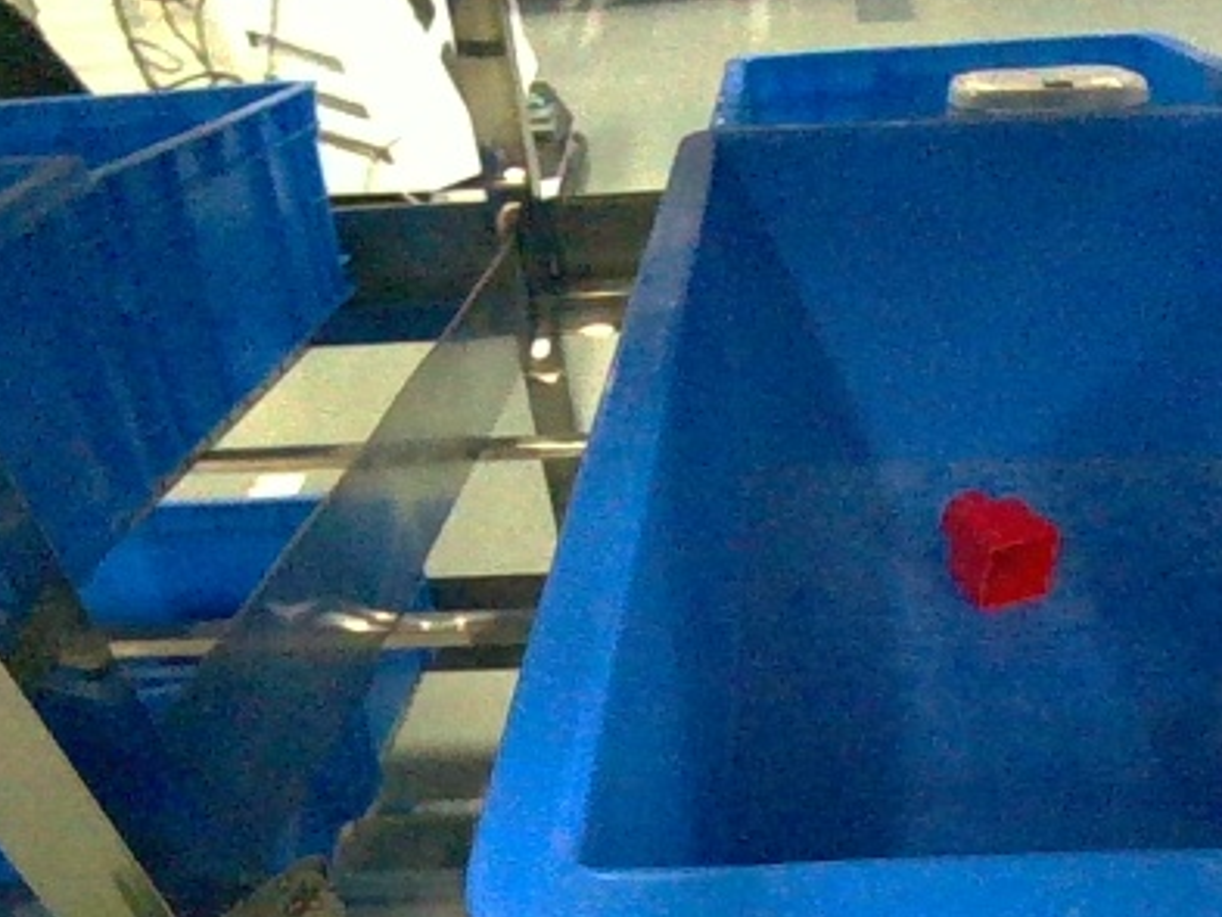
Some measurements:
Of the red block located at 996,551 and the deep blue bin located at 887,915, the shallower in depth is the deep blue bin.
The red block located at 996,551 measures 0.051 meters across.
